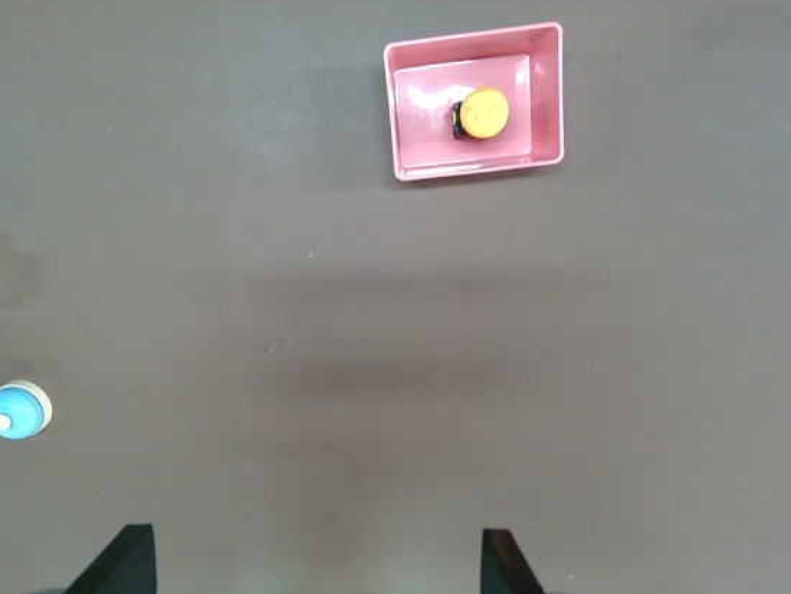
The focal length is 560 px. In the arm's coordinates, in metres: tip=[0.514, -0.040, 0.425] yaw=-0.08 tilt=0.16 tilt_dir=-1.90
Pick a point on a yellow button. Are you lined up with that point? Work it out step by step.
Yellow button: at (486, 108)
Where the gripper would land: (361, 288)
Error right in the picture ~ 0.112 m
Error up in the picture ~ 0.166 m
Picture right, in the arm's axes = (cos(yaw), sin(yaw)) = (cos(-0.08), sin(-0.08)) = (0.997, -0.080)
Picture up, in the arm's axes = (-sin(yaw), cos(yaw)) = (0.080, 0.997)
Move = error right * picture right + error up * picture up = 0.112 * (0.997, -0.080) + 0.166 * (0.080, 0.997) = (0.125, 0.157) m
Target = tip + move = (0.514, -0.040) + (0.125, 0.157) = (0.639, 0.117) m
Distance to move = sqrt(0.125**2 + 0.157**2) = 0.201 m
Lined up (within 0.02 m)? 0.201 >= 0.02, so no
